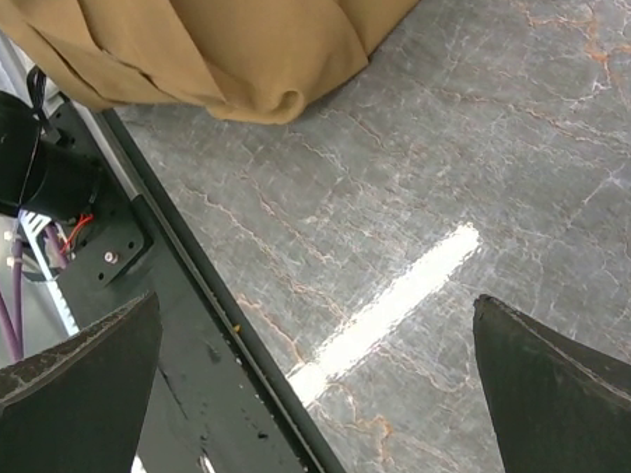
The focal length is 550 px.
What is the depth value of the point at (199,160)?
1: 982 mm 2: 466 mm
2: 466 mm
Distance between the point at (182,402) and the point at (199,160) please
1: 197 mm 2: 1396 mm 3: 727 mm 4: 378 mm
1: 197 mm
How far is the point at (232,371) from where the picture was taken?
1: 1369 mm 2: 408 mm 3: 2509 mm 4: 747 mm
2: 408 mm
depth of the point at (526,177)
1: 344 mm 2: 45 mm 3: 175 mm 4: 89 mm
1: 344 mm
